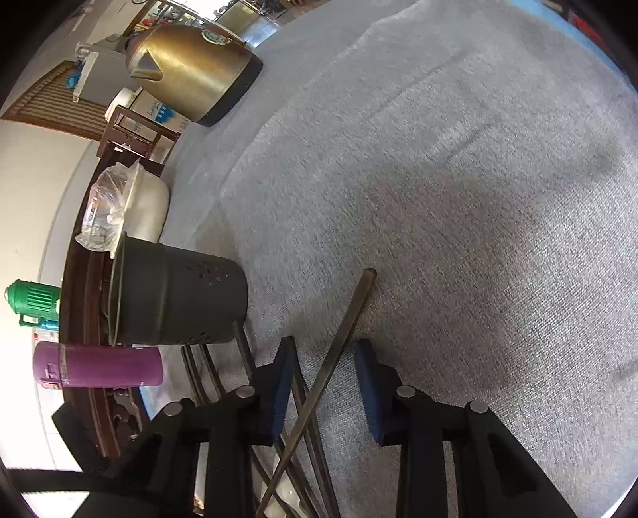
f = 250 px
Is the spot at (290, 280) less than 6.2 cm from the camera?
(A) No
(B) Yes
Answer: (A) No
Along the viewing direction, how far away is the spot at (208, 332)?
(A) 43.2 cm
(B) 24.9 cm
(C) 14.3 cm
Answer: (C) 14.3 cm
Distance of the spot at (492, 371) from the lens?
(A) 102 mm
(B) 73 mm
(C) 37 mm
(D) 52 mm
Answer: (B) 73 mm
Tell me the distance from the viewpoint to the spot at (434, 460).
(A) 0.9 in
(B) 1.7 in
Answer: (B) 1.7 in
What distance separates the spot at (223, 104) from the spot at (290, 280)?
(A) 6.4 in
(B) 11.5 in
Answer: (B) 11.5 in
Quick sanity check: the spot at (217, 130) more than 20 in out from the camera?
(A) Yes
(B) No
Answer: (B) No
